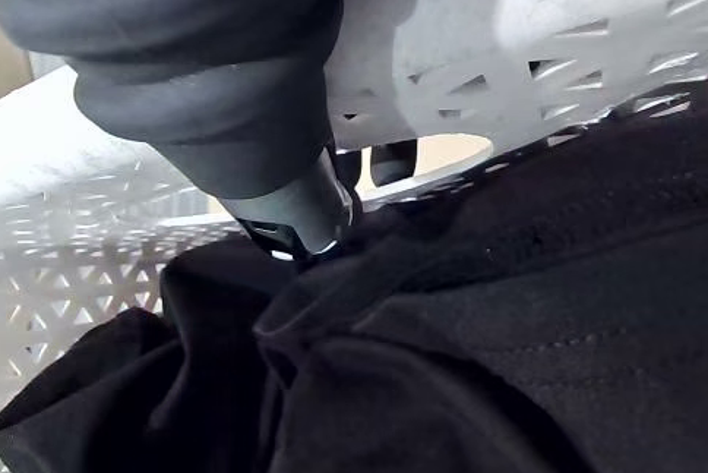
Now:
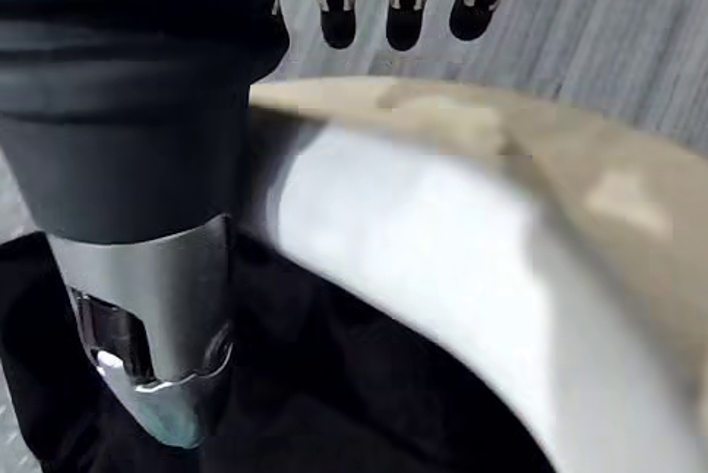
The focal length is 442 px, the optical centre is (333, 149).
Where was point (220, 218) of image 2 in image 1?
on the gripper
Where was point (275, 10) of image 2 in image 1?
on the gripper
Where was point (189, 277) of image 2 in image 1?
on the gripper
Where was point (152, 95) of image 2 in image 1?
on the gripper
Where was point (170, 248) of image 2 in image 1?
on the gripper
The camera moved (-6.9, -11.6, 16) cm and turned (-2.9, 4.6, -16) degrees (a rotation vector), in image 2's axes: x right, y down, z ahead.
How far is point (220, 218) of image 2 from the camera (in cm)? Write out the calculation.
Same point in image 1: it moves with the camera, so can't triangulate
Estimated depth: about 6.7 cm
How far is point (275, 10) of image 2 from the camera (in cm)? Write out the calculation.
Same point in image 1: it moves with the camera, so can't triangulate
Estimated depth: about 6.0 cm
